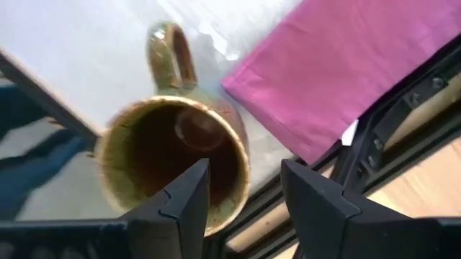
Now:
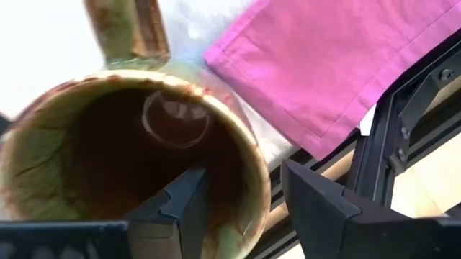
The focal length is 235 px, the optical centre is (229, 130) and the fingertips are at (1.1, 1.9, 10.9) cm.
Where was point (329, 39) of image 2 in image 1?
[317, 70]
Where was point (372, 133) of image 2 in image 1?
[352, 145]
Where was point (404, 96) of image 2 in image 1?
[380, 115]
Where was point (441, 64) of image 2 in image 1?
[411, 89]
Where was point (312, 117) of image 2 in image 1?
[302, 129]
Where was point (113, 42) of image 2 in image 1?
[161, 79]
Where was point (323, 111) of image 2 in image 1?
[311, 125]
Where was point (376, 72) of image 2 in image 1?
[357, 95]
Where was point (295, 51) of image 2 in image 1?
[290, 79]
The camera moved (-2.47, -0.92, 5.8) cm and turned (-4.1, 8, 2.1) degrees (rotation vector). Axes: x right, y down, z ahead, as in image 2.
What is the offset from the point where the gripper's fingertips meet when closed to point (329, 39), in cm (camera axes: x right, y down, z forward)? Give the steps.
Same point in image 1: (317, 70)
Lens distortion: small
Corrected for the turn = (317, 70) rotated by (4.1, -8, -2.1) degrees = (280, 52)
Parallax in x = 280 - 329 = -49 px
Pixels from centre = 280 - 229 = 51 px
Depth = (focal length * move right - pixels from centre * move ahead) / parallax = (235 * (-2.47) - 51 * 5.8) / (-49) = (-580.45 - 295.8) / (-49) = -876.25 / (-49) = 17.9 cm
Right of the camera = (x - centre x) * depth / focal length = (329 - 229) * 17.9 / 235 = 7.6 cm
Down from the camera = (y - centre y) * depth / focal length = (39 - 130) * 17.9 / 235 = -6.9 cm
From the fingertips = (right, down, depth) - fingertips = (7.6, -6.9, 17.9) - (1.1, 1.9, 10.9) = (6.5, -8.8, 7.0) cm
Between the fingers? no
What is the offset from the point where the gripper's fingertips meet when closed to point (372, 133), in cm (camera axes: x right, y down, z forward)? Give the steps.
Same point in image 1: (352, 145)
Lens distortion: small
Corrected for the turn = (352, 145) rotated by (4.1, -8, -2.1) degrees = (313, 124)
Parallax in x = 313 - 372 = -59 px
Pixels from centre = 313 - 229 = 84 px
Depth = (focal length * move right - pixels from centre * move ahead) / parallax = (235 * (-2.47) - 84 * 5.8) / (-59) = (-580.45 - 487.2) / (-59) = -1067.65 / (-59) = 18.1 cm
Right of the camera: about 11.2 cm
Down from the camera: about 0.3 cm
From the fingertips = (right, down, depth) - fingertips = (11.2, 0.3, 18.1) - (1.1, 1.9, 10.9) = (10.1, -1.6, 7.2) cm
Between the fingers? no
